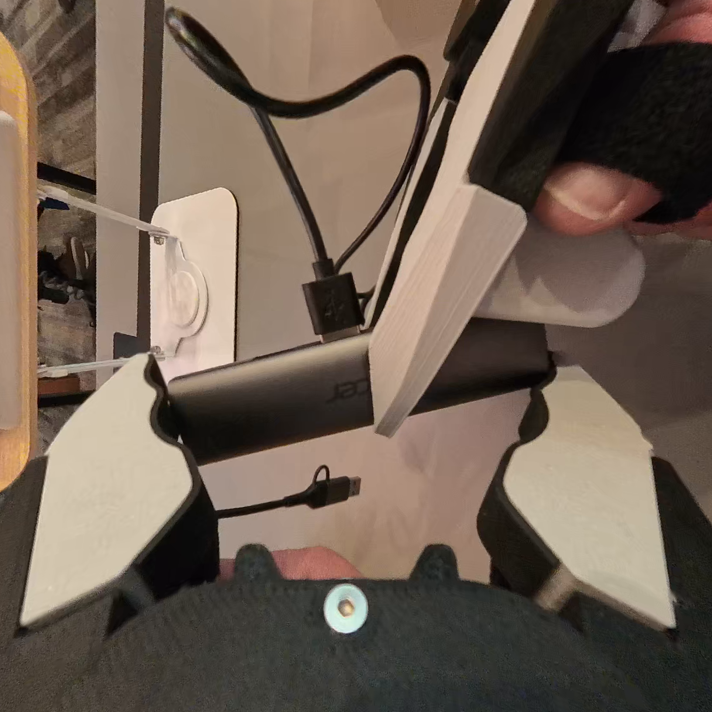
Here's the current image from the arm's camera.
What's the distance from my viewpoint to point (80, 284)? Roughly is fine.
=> 171 cm
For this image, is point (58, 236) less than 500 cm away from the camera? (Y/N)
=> Y
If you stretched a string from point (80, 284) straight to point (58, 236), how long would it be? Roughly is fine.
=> 121 cm
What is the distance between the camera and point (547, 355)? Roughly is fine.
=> 10 cm
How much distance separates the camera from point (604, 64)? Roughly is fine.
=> 7 cm
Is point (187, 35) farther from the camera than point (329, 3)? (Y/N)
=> N
